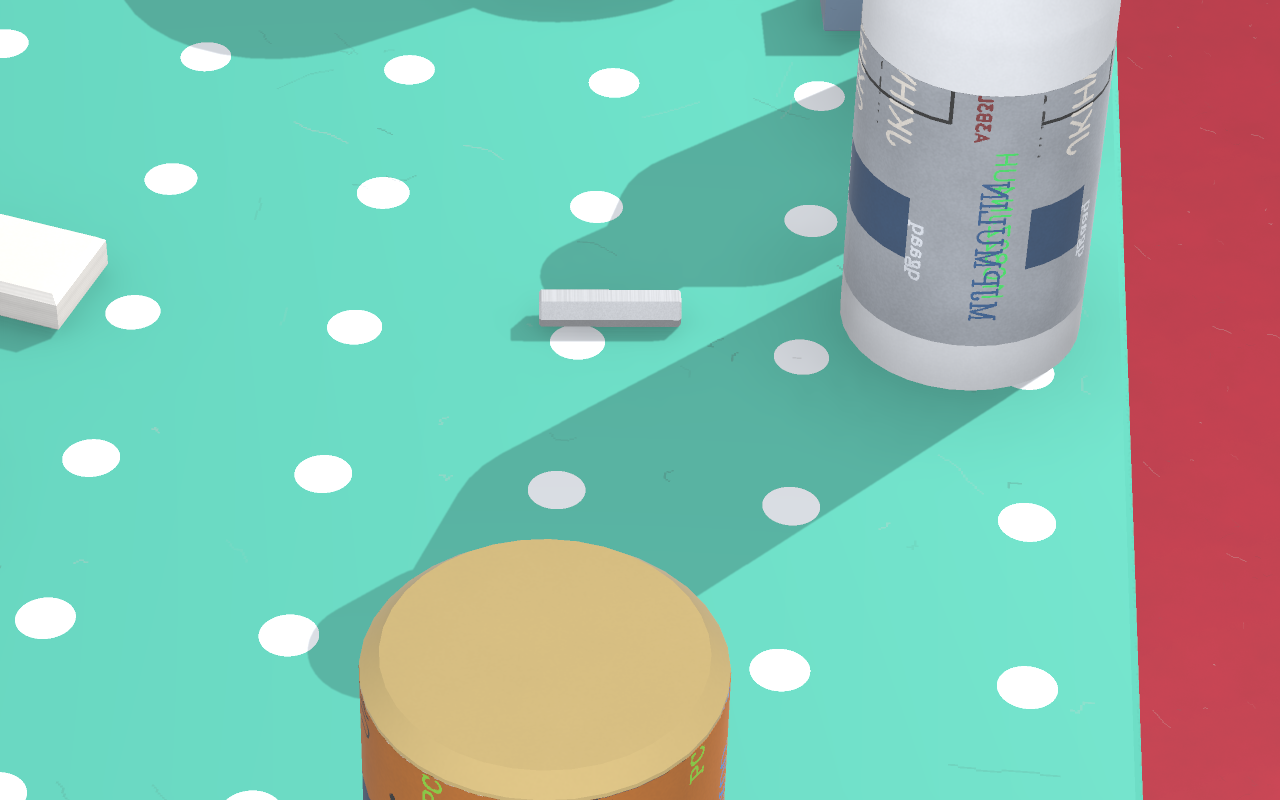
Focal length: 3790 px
(1) which one closer to camera, point x=688, y=87 or point x=1275, y=345?
Options: point x=688, y=87 | point x=1275, y=345
Solution: point x=688, y=87
(2) Give me the range from the camera to point x=1173, y=759.
Options: 883 mm | 2171 mm | 1385 mm
Solution: 2171 mm
(3) Which has the lower depth value, point x=443, y=315 or point x=406, y=596?
Options: point x=406, y=596 | point x=443, y=315
Solution: point x=406, y=596
(4) So how far away from us is point x=948, y=358 in this picture?
Options: 622 mm | 1551 mm | 982 mm | 2449 mm
Solution: 982 mm
(5) What distance is point x=1047, y=125 from the camera at?
Options: 937 mm | 1733 mm
Solution: 937 mm
(6) How far are point x=406, y=596 and point x=948, y=358 from each other?
Options: 161 mm | 413 mm | 258 mm
Solution: 258 mm
(7) What's the distance between point x=1275, y=345 and point x=1047, y=125?
Options: 3099 mm | 1556 mm
Solution: 1556 mm
(8) Measure point x=443, y=315 to point x=1173, y=759, straight line.
Options: 2694 mm | 1827 mm | 841 mm | 1239 mm
Solution: 1239 mm
